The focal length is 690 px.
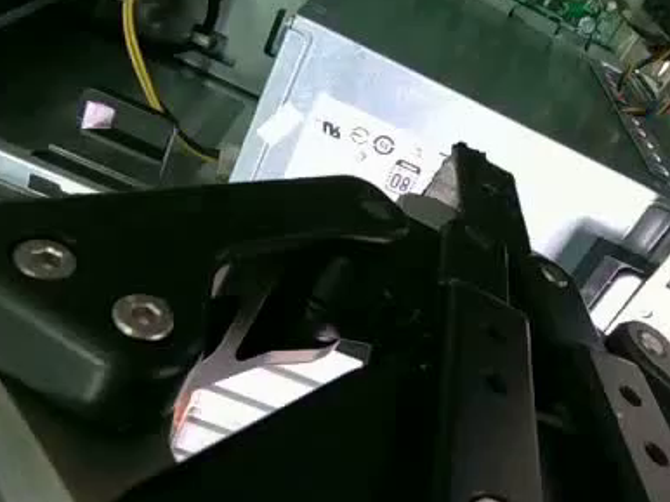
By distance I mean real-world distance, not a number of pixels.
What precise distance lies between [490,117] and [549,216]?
0.041 meters

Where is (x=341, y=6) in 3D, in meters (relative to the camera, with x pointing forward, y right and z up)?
(0.228, 0.002, 0.081)

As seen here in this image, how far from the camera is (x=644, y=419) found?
3.46 inches

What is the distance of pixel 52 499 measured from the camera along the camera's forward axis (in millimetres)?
74

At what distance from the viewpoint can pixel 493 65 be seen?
9.79 inches

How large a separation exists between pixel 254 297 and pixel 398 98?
0.405ft

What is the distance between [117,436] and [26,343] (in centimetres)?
1.4

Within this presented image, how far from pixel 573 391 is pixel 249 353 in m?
0.049

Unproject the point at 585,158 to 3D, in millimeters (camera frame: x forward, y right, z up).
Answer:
(212, 80, 30)

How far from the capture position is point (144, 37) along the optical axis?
373mm

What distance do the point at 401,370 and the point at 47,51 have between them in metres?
0.285

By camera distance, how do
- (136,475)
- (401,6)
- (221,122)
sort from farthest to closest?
(221,122)
(401,6)
(136,475)

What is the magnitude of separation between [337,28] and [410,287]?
0.119 metres

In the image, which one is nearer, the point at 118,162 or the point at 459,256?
the point at 459,256

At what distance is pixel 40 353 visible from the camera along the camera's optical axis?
0.076 metres

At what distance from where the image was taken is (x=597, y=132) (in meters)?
0.238

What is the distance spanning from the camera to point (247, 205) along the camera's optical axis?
10.6 cm

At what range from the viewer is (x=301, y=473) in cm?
7.3

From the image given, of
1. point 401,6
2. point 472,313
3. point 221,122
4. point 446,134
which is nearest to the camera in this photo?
point 472,313

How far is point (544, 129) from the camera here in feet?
0.703

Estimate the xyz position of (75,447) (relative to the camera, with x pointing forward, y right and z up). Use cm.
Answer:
(7.6, -2.7, -2.0)

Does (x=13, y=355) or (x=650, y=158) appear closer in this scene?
(x=13, y=355)

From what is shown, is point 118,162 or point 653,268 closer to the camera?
point 653,268
